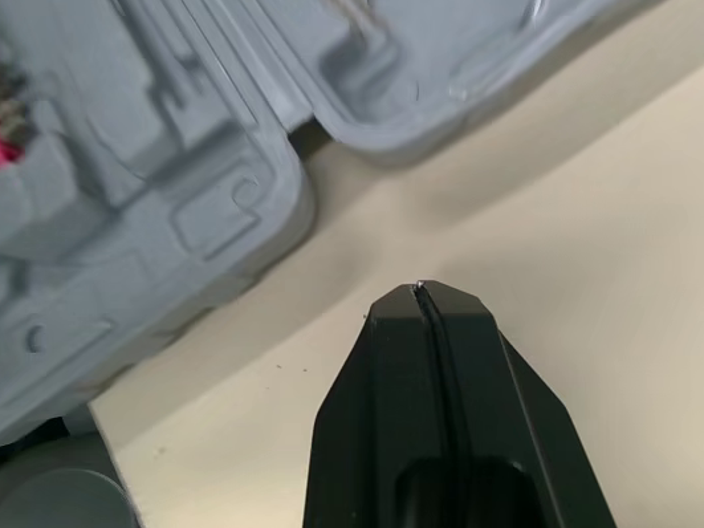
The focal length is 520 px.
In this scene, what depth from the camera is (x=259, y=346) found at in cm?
13.1

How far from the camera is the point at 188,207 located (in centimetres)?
13.2

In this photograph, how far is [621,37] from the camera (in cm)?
12.2

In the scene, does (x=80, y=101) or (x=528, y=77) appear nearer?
(x=528, y=77)

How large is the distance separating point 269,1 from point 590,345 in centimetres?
11.3

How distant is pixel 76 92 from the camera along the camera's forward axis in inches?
5.72

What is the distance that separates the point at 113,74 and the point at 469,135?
94 millimetres

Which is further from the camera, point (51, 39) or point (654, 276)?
point (51, 39)

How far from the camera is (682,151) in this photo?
115 millimetres

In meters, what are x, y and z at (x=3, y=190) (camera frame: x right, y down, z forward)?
(-0.091, -0.019, 0.139)

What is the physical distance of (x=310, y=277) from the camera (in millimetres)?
131

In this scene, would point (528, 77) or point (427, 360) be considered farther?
point (528, 77)

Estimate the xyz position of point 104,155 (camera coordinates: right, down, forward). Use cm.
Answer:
(-6.6, -2.9, 14.0)

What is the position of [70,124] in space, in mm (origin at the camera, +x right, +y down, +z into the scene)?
(-77, -38, 144)

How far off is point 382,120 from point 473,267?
41 mm

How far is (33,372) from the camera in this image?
12.5 cm

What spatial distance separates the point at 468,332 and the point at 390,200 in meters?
0.062

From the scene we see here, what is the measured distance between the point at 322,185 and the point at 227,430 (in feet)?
0.214

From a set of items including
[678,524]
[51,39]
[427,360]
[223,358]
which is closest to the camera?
[427,360]

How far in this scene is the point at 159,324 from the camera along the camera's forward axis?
0.121m

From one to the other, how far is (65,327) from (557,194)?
4.95 inches

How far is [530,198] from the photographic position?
4.78 inches

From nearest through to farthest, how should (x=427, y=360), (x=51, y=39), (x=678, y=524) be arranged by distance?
(x=427, y=360)
(x=678, y=524)
(x=51, y=39)
